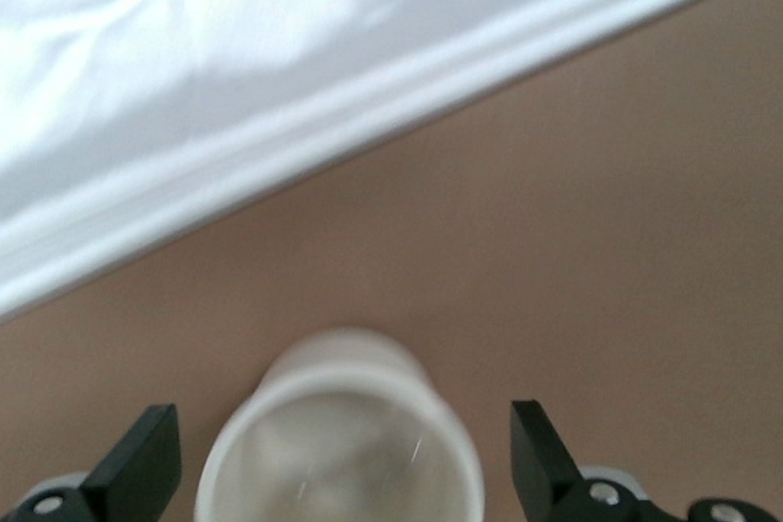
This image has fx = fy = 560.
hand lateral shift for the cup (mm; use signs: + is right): -6
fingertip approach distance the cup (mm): 93
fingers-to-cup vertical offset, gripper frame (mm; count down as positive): 70
